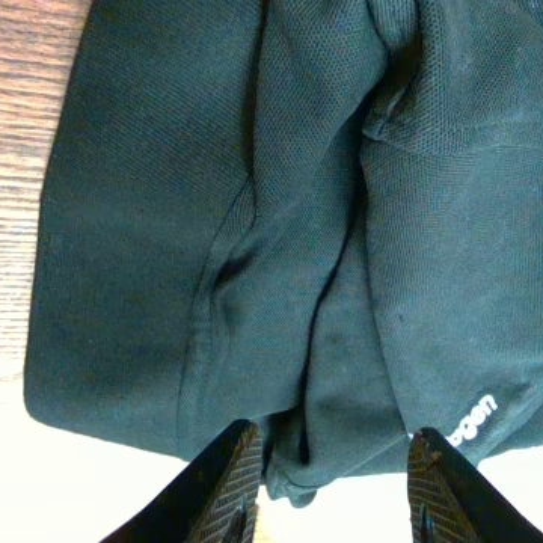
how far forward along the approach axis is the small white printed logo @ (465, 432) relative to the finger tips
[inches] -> 3.4 in
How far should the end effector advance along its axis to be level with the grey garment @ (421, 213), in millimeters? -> 53 mm
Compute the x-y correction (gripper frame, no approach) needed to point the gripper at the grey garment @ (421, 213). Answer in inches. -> 0.9 in right / 1.1 in up
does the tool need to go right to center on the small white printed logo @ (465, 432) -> Yes
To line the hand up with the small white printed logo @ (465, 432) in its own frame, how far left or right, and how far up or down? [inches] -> 2.1 in right / 3.1 in down
